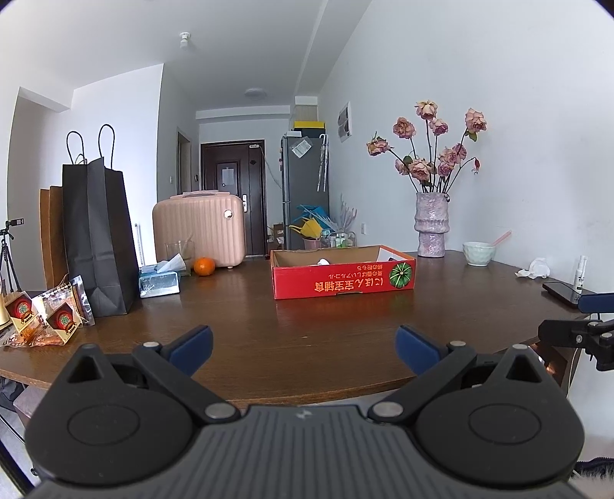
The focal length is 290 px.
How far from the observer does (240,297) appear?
61.8cm

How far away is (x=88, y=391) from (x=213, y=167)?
17.500 ft

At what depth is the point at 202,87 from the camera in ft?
11.03

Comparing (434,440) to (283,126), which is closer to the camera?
(434,440)

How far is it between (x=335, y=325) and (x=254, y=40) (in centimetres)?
300.3

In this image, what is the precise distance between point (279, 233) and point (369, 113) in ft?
9.10

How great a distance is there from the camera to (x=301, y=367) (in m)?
0.34

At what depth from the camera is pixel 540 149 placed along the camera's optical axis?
1.980 ft

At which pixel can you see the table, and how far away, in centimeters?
(326, 319), 49.0 centimeters

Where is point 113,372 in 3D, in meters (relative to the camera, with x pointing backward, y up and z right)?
(-0.066, -0.035, -0.057)

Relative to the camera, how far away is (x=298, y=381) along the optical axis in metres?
0.31

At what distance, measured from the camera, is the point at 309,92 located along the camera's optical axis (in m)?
3.62

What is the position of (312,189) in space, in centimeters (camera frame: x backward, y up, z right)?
(-348.1, 82.4, 9.5)

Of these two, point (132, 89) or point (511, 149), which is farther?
point (132, 89)

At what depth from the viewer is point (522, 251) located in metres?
0.74

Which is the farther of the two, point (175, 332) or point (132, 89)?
point (132, 89)

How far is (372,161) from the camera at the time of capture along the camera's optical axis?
205.3 centimetres

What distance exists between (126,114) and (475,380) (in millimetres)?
3580
